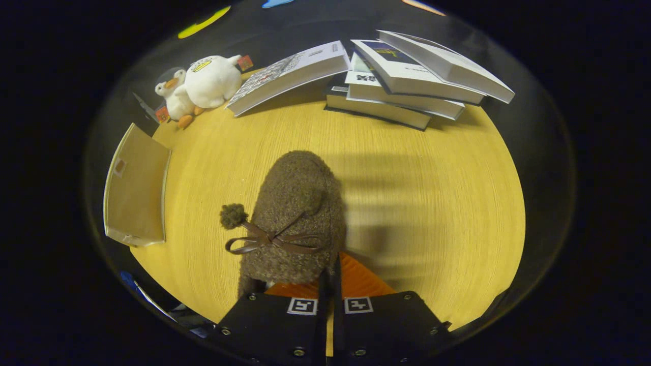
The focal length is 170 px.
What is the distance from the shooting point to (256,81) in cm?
23.8

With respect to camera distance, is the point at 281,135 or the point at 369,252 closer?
the point at 369,252

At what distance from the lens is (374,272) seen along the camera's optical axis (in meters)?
0.169

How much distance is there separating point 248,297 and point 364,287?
6.9 centimetres

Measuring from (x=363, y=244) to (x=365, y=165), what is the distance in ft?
0.386

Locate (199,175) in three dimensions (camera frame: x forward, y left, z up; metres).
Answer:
(0.237, 0.241, 0.030)

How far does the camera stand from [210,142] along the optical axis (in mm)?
265

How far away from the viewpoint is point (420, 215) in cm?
19.0

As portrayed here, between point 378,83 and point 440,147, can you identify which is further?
point 440,147

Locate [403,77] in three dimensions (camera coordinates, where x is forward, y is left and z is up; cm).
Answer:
(13.3, -8.2, 14.4)

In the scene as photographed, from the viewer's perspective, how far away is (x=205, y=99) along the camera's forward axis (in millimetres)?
265

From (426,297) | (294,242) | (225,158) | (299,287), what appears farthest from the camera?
(225,158)

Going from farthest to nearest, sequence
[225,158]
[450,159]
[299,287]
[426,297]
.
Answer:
[225,158]
[450,159]
[426,297]
[299,287]

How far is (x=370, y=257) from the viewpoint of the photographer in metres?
0.177

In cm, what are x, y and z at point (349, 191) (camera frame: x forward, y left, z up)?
(20.8, -2.3, -0.3)

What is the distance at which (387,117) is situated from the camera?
0.771ft

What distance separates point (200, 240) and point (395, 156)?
335 mm

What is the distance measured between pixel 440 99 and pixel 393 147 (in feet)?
0.366

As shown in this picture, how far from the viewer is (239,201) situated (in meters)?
0.214

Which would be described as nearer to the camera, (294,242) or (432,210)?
(294,242)

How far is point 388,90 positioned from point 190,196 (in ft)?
1.196

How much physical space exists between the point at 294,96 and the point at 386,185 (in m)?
0.268

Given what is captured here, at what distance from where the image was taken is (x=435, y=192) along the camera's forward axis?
19.9cm
